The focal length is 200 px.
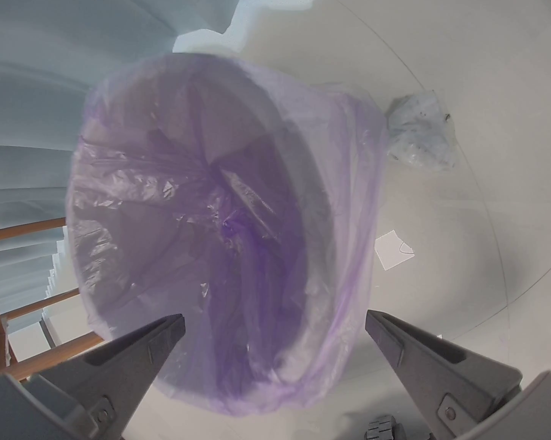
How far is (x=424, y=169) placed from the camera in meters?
0.195

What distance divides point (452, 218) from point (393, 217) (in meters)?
0.095

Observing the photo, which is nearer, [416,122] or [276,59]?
[416,122]

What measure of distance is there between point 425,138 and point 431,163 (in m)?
0.035

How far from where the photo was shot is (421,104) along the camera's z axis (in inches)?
8.16

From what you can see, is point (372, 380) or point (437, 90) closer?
point (437, 90)

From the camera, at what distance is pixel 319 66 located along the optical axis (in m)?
0.255

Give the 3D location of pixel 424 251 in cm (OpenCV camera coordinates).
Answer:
(21.9, 4.5, 24.3)

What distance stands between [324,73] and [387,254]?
0.955 feet

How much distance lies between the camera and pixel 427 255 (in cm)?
24.2

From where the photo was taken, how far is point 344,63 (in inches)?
9.63

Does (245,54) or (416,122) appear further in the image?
(245,54)

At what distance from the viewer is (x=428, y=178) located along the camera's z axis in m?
0.230

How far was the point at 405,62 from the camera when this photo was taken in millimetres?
216

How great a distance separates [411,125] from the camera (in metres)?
0.216

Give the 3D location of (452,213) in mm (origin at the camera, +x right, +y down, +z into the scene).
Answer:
(256, -11, 224)

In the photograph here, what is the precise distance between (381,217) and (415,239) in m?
0.062

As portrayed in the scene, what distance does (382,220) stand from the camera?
259 mm

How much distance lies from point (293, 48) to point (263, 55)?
52 millimetres

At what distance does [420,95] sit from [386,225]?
194 mm

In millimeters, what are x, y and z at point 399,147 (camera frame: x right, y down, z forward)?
(154, -91, 211)
